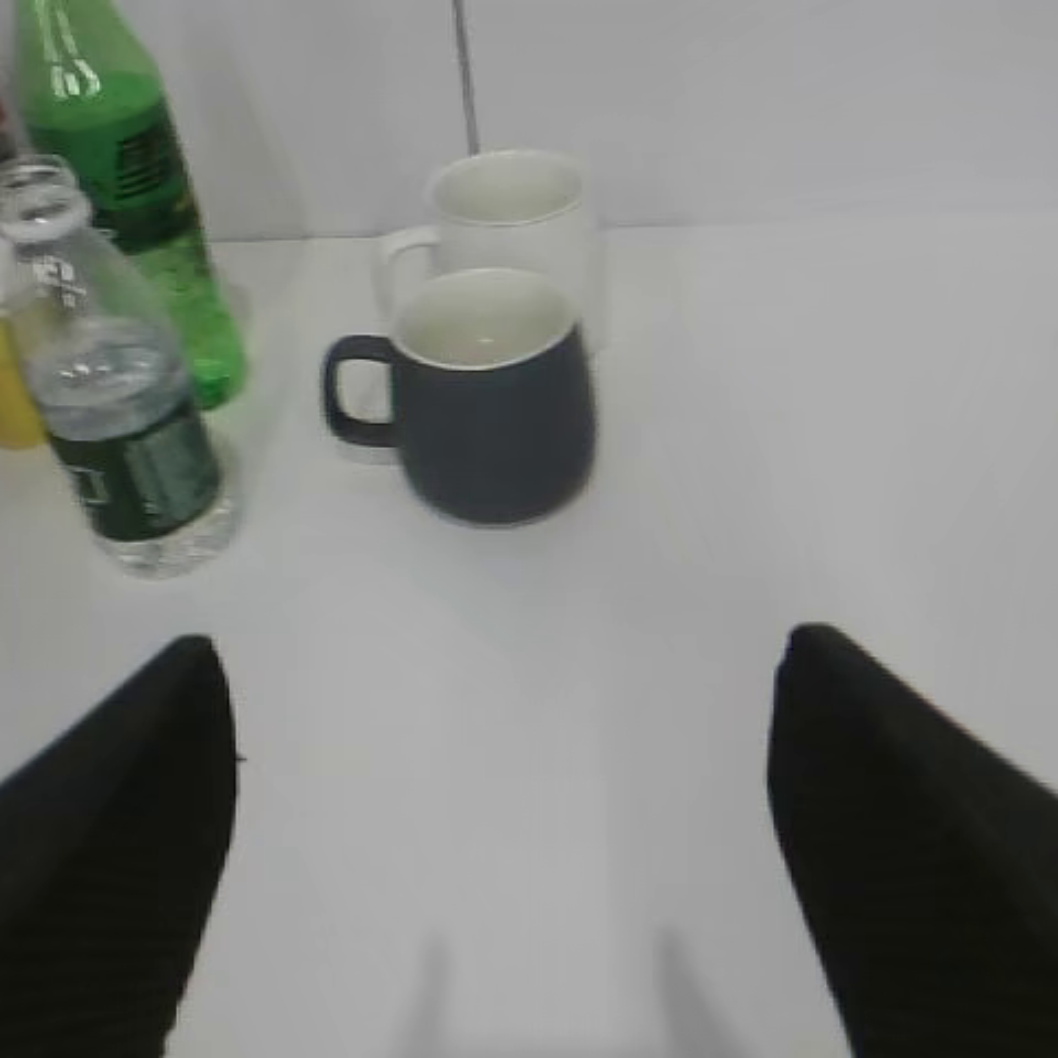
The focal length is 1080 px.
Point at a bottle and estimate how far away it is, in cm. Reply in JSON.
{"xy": [106, 375], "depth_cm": 39.1}
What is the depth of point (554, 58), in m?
0.60
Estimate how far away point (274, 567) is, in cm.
44.8
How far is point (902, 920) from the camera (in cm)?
8.6
